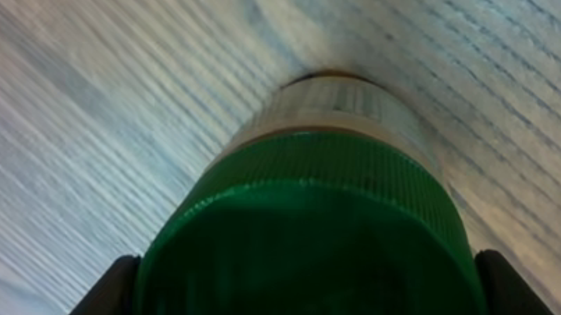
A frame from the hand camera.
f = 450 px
Q1. To aim straight at the green-lidded jar, how far up or down in the end effector's frame should the gripper travel?
A1. That's 0.02 metres up, gripper frame.

